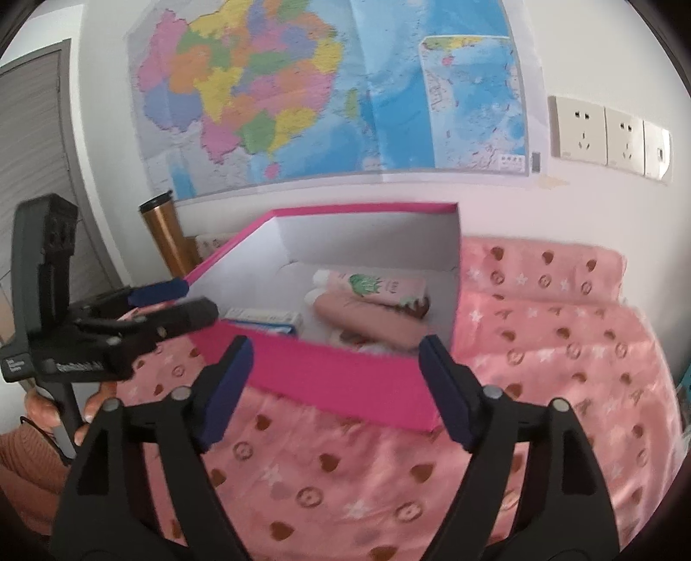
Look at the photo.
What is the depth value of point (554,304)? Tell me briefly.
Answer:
Seen from the camera, point (554,304) lies at a depth of 26.4 cm.
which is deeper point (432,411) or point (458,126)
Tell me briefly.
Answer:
Between point (432,411) and point (458,126), the one lying at greater depth is point (458,126).
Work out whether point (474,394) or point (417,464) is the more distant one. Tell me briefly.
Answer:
Between point (474,394) and point (417,464), the greater distance from the camera belongs to point (417,464).
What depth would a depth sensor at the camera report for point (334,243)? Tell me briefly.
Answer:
The range from the camera to point (334,243) is 41.3 cm.
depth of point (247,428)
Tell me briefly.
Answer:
The camera is separated from point (247,428) by 22.0 cm.
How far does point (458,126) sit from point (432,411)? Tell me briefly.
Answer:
Measured point to point, point (432,411) and point (458,126) are 31.9 cm apart.
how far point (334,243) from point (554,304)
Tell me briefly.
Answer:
distance from point (334,243) to point (554,304) is roughly 33.9 cm
